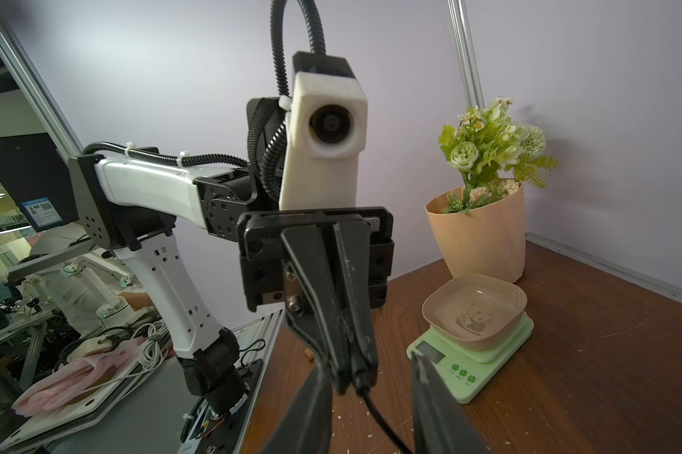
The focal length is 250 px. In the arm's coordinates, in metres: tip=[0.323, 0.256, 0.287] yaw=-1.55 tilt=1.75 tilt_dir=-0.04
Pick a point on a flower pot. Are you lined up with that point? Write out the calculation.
Flower pot: at (480, 237)
Going straight down, the gripper lands at: (370, 389)
Offset right in the picture ≈ 0.184 m
Offset up in the picture ≈ 0.382 m
Picture right, in the arm's axes = (cos(yaw), sin(yaw)) = (cos(-1.55), sin(-1.55)) = (0.021, -1.000)
Picture up, in the arm's axes = (-sin(yaw), cos(yaw)) = (1.000, 0.021)
Move = offset right × picture right + offset up × picture up = 0.184 × (0.021, -1.000) + 0.382 × (1.000, 0.021) = (0.386, -0.176) m
Target = tip + move = (0.323, 0.256) + (0.386, -0.176) = (0.709, 0.080) m
Length of the move = √(0.386² + (-0.176)²) = 0.424 m
Lined up (within 0.02 m)? 0.424 ≥ 0.02, so no
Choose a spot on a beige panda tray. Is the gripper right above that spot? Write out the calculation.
Beige panda tray: at (476, 308)
Going straight down, the gripper lands at: (370, 389)
Offset right in the picture ≈ 0.129 m
Offset up in the picture ≈ 0.313 m
Picture right, in the arm's axes = (cos(yaw), sin(yaw)) = (cos(-1.55), sin(-1.55)) = (0.021, -1.000)
Picture up, in the arm's axes = (-sin(yaw), cos(yaw)) = (1.000, 0.021)
Move = offset right × picture right + offset up × picture up = 0.129 × (0.021, -1.000) + 0.313 × (1.000, 0.021) = (0.316, -0.122) m
Target = tip + move = (0.323, 0.256) + (0.316, -0.122) = (0.639, 0.134) m
Length of the move = √(0.316² + (-0.122)²) = 0.339 m
Lined up (within 0.02 m)? 0.339 ≥ 0.02, so no
